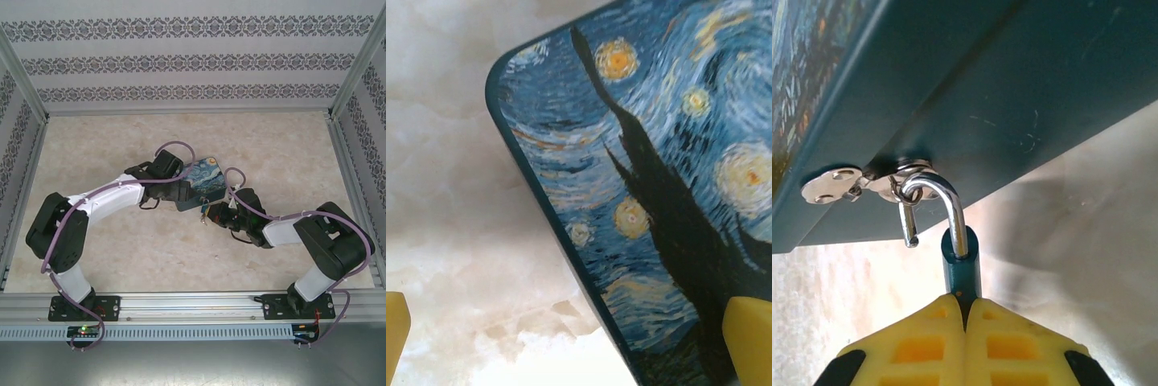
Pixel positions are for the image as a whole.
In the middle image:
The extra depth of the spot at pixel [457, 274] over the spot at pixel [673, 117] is 6.1 centimeters.
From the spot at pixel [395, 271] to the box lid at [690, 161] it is 14.6 centimeters.
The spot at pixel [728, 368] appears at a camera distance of 9.4 centimeters.
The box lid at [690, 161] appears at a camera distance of 9.6 centimeters.
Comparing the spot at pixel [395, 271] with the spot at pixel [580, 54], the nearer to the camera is the spot at pixel [580, 54].
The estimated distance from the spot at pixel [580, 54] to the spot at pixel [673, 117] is 3.3 centimeters.
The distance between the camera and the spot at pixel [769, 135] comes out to 10.0 centimeters.
